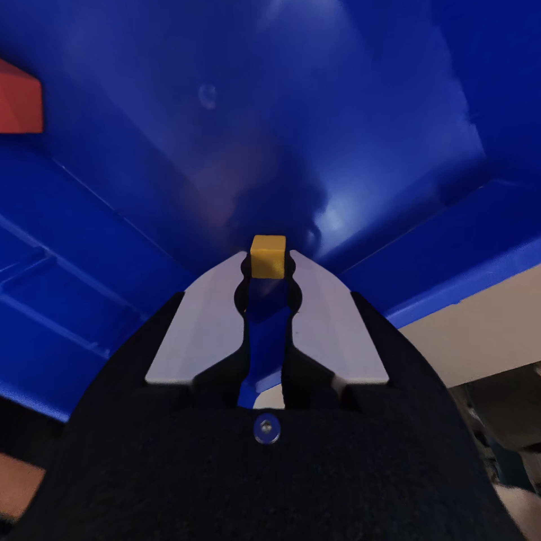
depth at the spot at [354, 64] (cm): 11
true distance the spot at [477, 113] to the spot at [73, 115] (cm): 20
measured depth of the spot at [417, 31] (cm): 10
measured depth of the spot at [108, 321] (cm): 11
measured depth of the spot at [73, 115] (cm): 12
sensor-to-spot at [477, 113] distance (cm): 11
